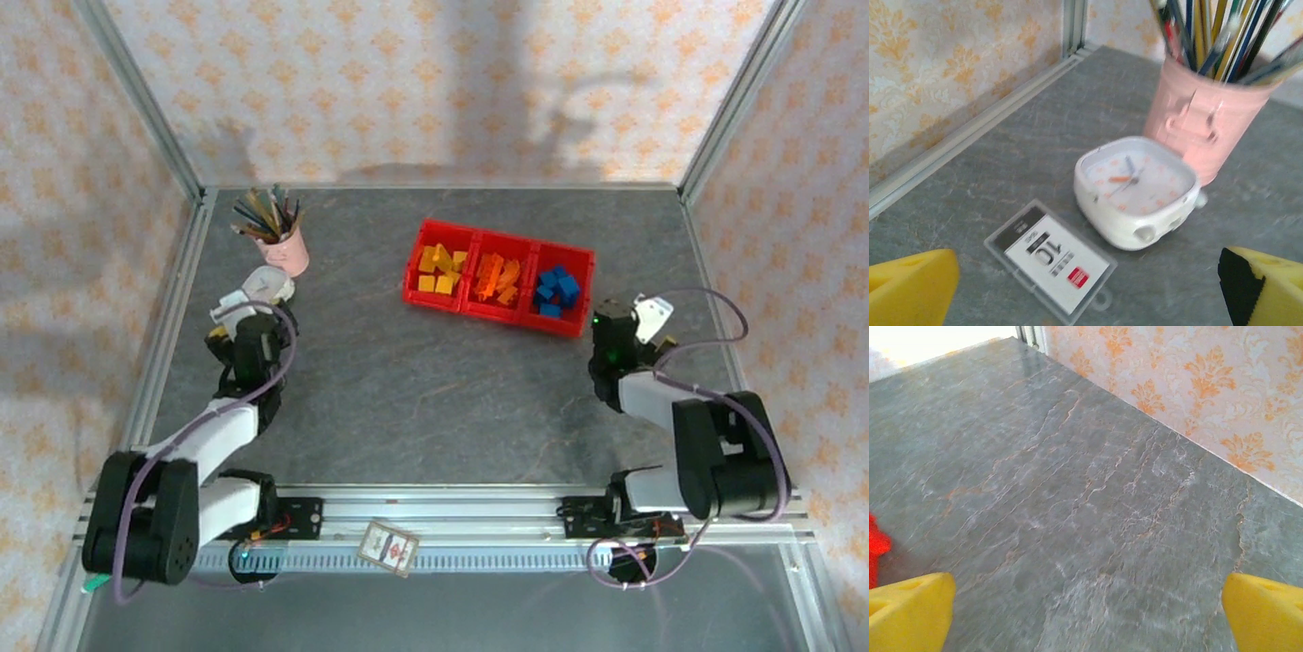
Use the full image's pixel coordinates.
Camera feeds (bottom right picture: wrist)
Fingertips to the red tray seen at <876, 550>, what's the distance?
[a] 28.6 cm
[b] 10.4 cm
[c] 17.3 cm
c
